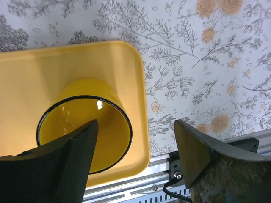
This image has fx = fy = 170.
how much left or right till im lined up with the yellow cup located at column 80, row 110
(in cm) Round it. Answer in a sentence. -> The off-center distance of the yellow cup located at column 80, row 110 from the gripper centerline is 8 centimeters left.
How far ahead, along the approach direction, is the yellow cup located at column 80, row 110 from the gripper fingers, in cm? Round it. Answer in a sentence. -> The gripper's remaining advance to be level with the yellow cup located at column 80, row 110 is 6 centimeters.
